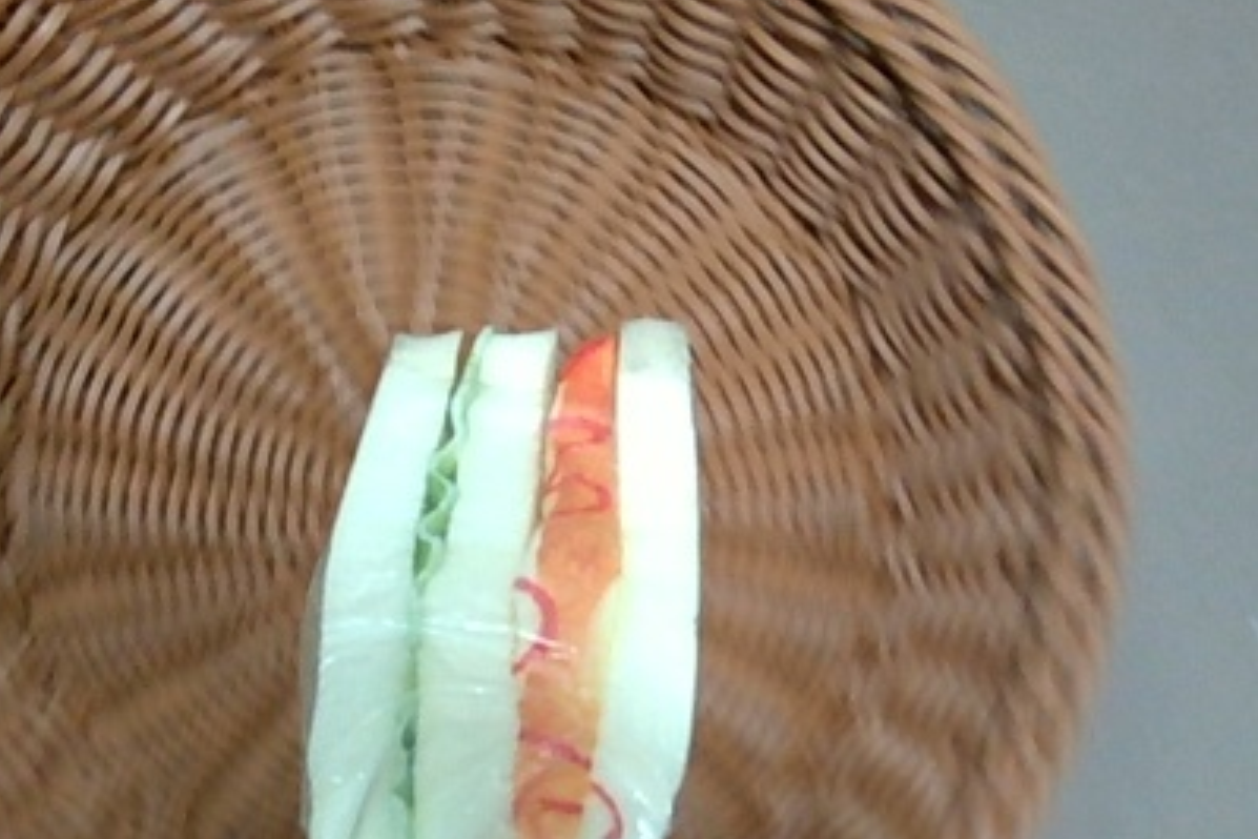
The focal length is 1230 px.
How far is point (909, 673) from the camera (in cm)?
28.6
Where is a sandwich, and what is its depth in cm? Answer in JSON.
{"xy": [496, 752], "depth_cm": 13.9}
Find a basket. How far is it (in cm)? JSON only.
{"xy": [23, 436], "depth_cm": 29.9}
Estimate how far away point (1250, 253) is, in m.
0.30
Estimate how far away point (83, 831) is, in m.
0.29
